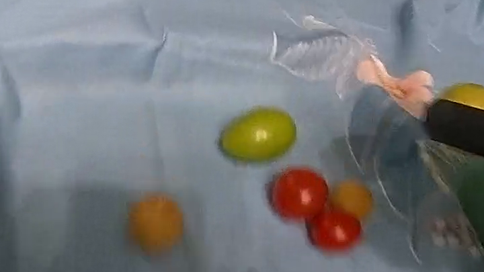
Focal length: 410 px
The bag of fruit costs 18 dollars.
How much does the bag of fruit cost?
The bag of fruit costs 18 dollars.
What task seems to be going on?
Picking up small fruit-like objects
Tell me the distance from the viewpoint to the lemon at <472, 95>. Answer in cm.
Roughly 16.9cm from the viewpoint.
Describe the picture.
Several small, round, fruit-like objects in green, red and orange lie on a blue cloth, with clear plastic and part of a dark object at the right.
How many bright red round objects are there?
There are two bright red round objects.
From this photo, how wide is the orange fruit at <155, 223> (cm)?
Around 2.5cm, I'd say.
